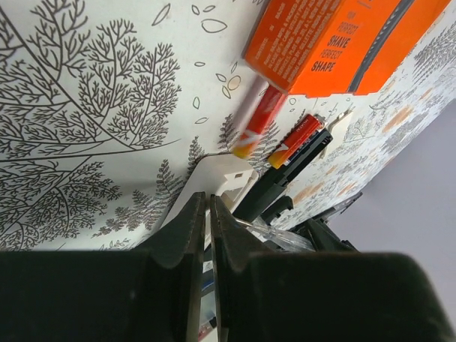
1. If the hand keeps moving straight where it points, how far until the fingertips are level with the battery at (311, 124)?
Approx. 6.5 cm.
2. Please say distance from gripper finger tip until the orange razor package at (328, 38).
Approx. 8.9 cm.
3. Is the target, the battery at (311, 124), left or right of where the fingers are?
Right.
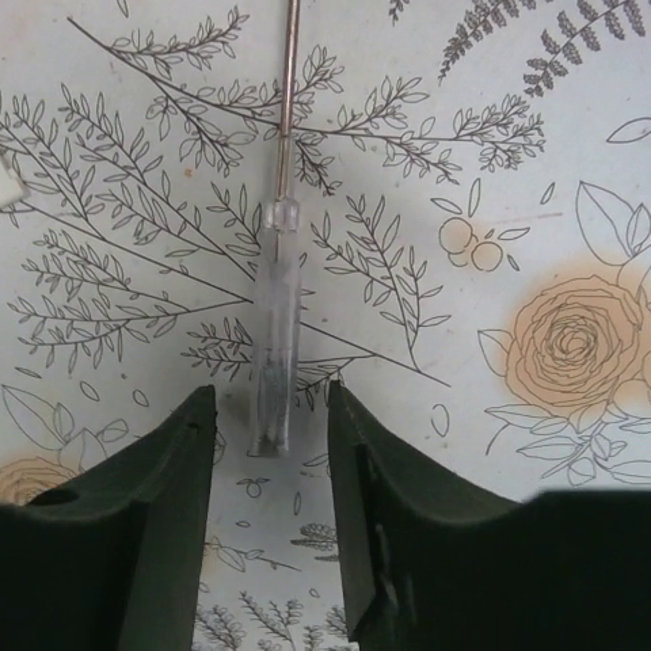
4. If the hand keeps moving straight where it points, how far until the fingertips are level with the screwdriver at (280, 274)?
Approx. 2.5 cm.
